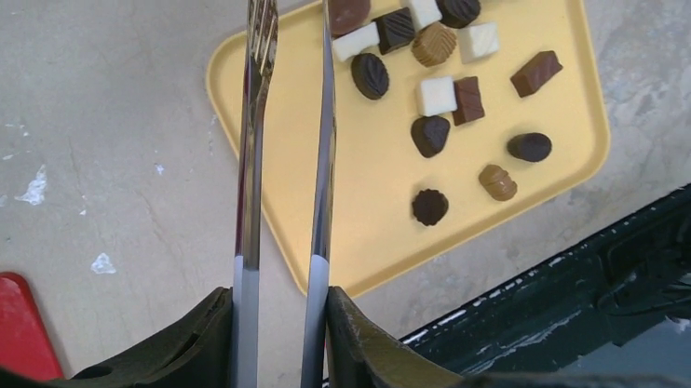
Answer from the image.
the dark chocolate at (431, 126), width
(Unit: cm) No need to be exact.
3
